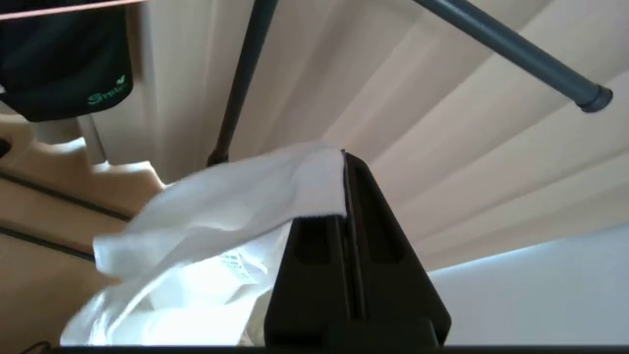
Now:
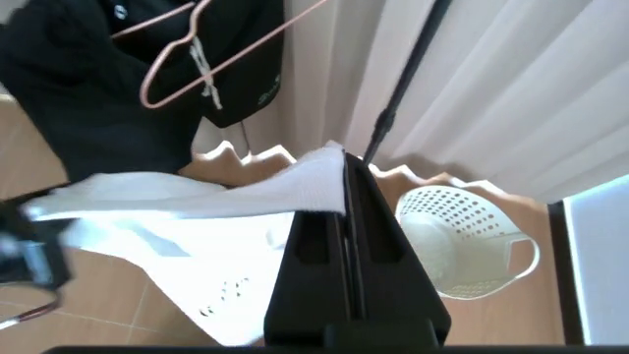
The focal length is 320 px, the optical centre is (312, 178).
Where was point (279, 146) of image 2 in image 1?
[146, 161]
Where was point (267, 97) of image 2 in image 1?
[106, 99]
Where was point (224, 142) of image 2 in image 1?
[80, 137]
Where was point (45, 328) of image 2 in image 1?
out of view
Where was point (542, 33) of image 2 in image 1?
[409, 112]
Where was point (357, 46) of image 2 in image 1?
[230, 72]
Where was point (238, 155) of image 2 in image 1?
[90, 161]
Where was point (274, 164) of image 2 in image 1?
[137, 180]
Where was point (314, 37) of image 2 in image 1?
[184, 48]
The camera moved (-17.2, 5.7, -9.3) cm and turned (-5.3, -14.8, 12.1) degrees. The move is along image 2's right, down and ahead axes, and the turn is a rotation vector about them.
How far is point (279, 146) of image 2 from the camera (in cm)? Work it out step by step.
In image 1: (146, 161)
Lens distortion: small
Corrected for the turn = (146, 161) rotated by (5.3, 14.8, -12.1) degrees = (237, 158)
Shift in x = 237 - 279 = -42 px
Pixels from centre = 237 - 312 = -75 px
Depth = (focal length * move right - pixels from centre * move ahead) / shift = (320 * (-17.2) - (-75) * (-9.3)) / (-42) = (-5504 - 697.5) / (-42) = -6201.5 / (-42) = 147.7 cm
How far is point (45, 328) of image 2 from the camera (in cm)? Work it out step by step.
In image 1: out of view, so can't triangulate
Depth ≈ 114.4 cm
